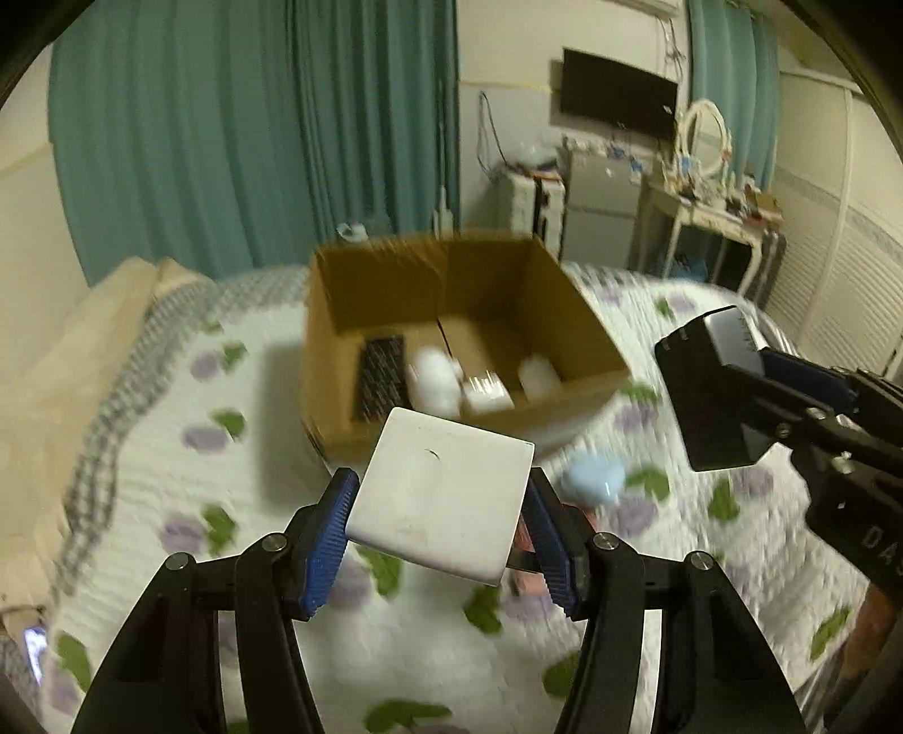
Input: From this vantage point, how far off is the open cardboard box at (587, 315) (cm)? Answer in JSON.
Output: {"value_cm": 26.1}
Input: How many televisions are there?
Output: There is one television.
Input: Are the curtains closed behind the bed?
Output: Yes, they're closed
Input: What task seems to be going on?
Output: Packing items into a box
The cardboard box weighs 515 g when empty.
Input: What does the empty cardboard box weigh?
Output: 515 g
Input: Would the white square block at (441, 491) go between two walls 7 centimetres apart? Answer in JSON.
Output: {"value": true}
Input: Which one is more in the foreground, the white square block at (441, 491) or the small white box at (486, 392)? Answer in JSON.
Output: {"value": "white square block"}
